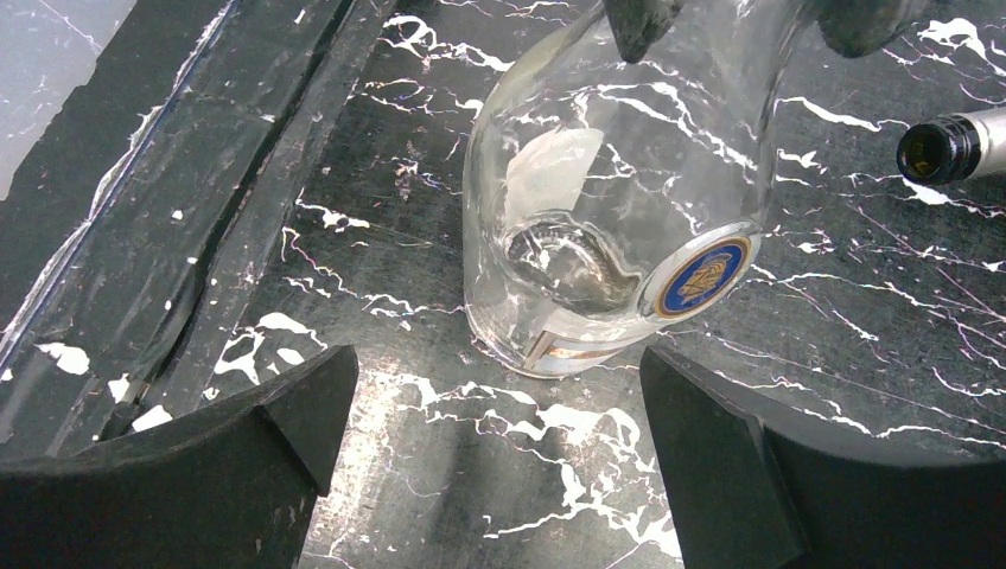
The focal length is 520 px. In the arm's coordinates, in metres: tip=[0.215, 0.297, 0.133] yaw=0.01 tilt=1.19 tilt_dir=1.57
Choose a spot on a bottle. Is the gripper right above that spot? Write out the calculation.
Bottle: at (952, 148)
Going straight down, the gripper lands at: (486, 398)
Offset right in the picture ≈ 0.184 m
Offset up in the picture ≈ 0.088 m
Picture right, in the arm's axes = (cos(yaw), sin(yaw)) = (cos(0.01), sin(0.01)) = (1.000, 0.010)
Picture up, in the arm's axes = (-sin(yaw), cos(yaw)) = (-0.010, 1.000)
Move = offset right · picture right + offset up · picture up = 0.184 · (1.000, 0.010) + 0.088 · (-0.010, 1.000) = (0.183, 0.090) m
Goal = tip + move = (0.215, 0.297) + (0.183, 0.090) = (0.398, 0.387) m
Length of the move = √(0.183² + 0.090²) = 0.204 m
Lined up (within 0.02 m)? 0.204 ≥ 0.02, so no
